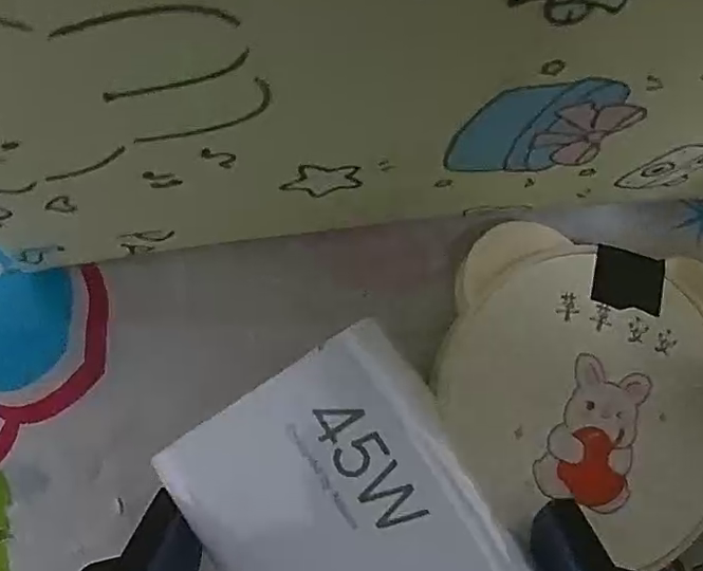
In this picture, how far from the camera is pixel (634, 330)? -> Around 12.9 cm.
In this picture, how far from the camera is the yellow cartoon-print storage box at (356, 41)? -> Around 6.6 cm.
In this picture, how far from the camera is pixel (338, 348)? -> Around 9.9 cm.
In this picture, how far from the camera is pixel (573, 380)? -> Around 12.5 cm.
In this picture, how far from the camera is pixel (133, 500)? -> Around 12.1 cm.
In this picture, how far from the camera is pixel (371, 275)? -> Around 13.6 cm.
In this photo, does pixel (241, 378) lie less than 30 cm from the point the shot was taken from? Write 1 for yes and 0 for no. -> 1
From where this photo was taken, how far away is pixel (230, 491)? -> Around 9.9 cm.
